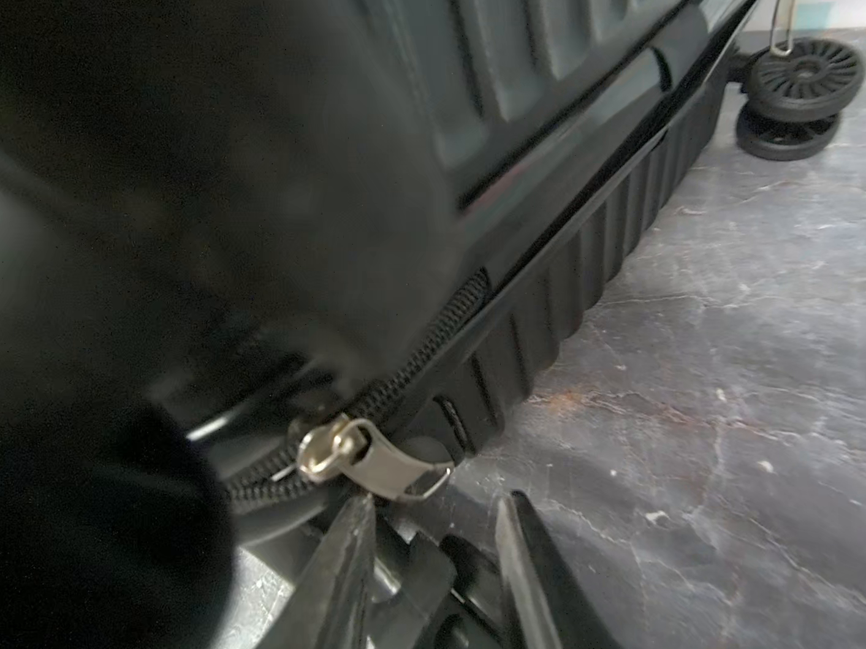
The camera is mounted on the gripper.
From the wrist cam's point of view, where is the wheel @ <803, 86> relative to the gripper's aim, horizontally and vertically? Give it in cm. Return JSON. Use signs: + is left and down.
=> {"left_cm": -21.5, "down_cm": -8.3}
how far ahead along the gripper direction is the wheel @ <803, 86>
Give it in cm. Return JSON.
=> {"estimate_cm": 21.0}
